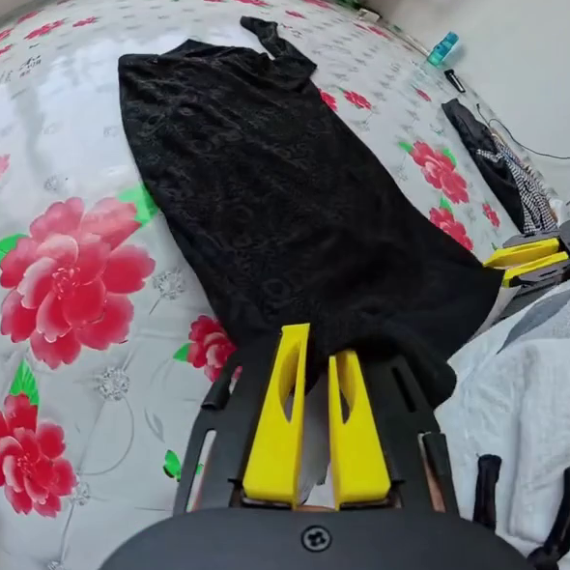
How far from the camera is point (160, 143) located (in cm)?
32.8

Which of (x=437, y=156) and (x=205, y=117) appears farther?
(x=437, y=156)

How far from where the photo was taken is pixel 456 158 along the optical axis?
2.073 feet

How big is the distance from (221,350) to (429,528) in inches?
9.66

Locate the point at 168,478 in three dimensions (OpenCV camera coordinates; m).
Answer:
(-0.115, 0.171, 0.198)

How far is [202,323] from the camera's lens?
0.27m

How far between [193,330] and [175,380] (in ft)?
0.17

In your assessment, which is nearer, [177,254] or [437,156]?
[177,254]

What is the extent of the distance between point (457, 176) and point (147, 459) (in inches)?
32.19

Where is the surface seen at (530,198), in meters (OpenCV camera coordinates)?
(0.829, -0.342, 0.672)

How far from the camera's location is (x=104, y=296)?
24.7cm

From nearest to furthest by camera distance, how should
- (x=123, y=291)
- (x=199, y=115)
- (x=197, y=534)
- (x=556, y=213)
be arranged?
(x=197, y=534)
(x=123, y=291)
(x=199, y=115)
(x=556, y=213)

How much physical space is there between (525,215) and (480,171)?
0.20 meters

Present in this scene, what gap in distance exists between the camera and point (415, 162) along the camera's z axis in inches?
20.85

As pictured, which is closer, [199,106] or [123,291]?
[123,291]

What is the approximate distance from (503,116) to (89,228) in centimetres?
168.2

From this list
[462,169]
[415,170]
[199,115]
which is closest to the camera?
[199,115]

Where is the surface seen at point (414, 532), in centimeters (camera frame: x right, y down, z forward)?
(2.5, 5.1, 3.6)

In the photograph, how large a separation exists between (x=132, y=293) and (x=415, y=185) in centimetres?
51.9

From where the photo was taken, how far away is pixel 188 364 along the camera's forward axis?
24.8 cm

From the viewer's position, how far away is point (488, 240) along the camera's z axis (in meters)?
0.53

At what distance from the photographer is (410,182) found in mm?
487

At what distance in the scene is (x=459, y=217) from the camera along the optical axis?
50.9 cm
